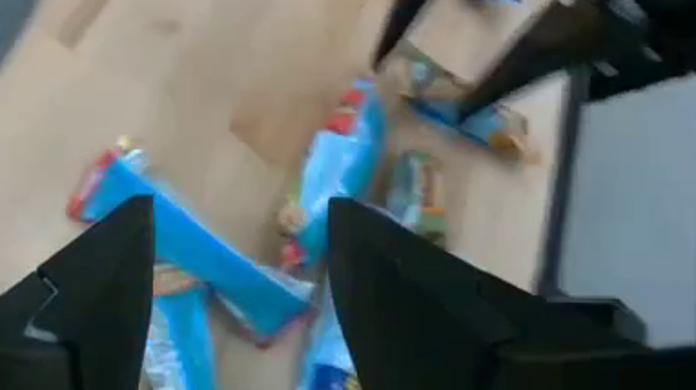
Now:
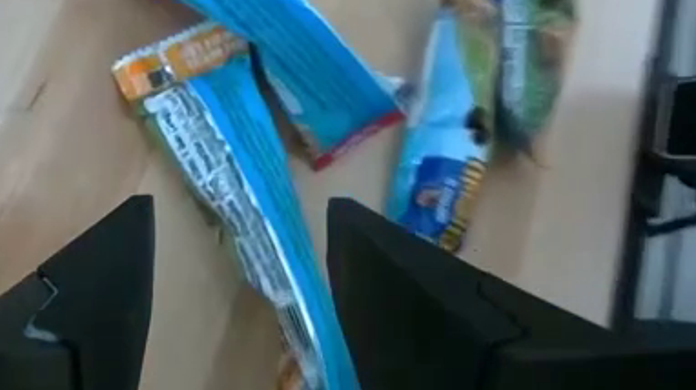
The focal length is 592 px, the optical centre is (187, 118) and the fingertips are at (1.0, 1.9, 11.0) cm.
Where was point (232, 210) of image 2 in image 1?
out of view
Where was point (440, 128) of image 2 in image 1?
[330, 342]
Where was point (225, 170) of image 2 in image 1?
[168, 366]
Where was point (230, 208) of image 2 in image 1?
out of view
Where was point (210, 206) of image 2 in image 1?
out of view
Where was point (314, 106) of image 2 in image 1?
[250, 314]
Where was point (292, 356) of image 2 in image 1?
out of view
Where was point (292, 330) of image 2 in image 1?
out of view
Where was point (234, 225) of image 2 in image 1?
out of view
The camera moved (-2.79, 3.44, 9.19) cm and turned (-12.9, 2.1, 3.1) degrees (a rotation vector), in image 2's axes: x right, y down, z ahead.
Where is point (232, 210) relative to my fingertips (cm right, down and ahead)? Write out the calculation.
Same point in image 1: out of view, so can't triangulate
Depth ~ 16.7 cm
Right of the camera = (x - centre x) * depth / focal length = (232 - 187) * 16.7 / 592 = 1.3 cm
Down from the camera = (y - centre y) * depth / focal length = (210 - 118) * 16.7 / 592 = 2.6 cm
Offset = (right, down, depth) - fingertips = (1.3, 2.6, 16.7) - (1.0, 1.9, 11.0) = (0.3, 0.7, 5.7) cm
Between the fingers? no
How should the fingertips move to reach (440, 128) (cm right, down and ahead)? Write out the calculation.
Same point in image 1: (330, 342)
Lens distortion: small
Without the rotation = (330, 342) rotated by (12.9, -2.1, -3.1) degrees = (308, 191)
Shift in x = 308 - 440 = -132 px
Pixels from centre = 308 - 187 = 121 px
Depth = (focal length * move right - pixels from centre * move ahead) / shift = (592 * (-2.79) - 121 * 9.19) / (-132) = (-1651.68 - 1111.99) / (-132) = -2763.67 / (-132) = 20.9 cm
Right of the camera = (x - centre x) * depth / focal length = (440 - 187) * 20.9 / 592 = 8.9 cm
Down from the camera = (y - centre y) * depth / focal length = (128 - 118) * 20.9 / 592 = 0.4 cm
Offset = (right, down, depth) - fingertips = (8.9, 0.4, 20.9) - (1.0, 1.9, 11.0) = (7.9, -1.5, 9.9) cm
Between the fingers? no
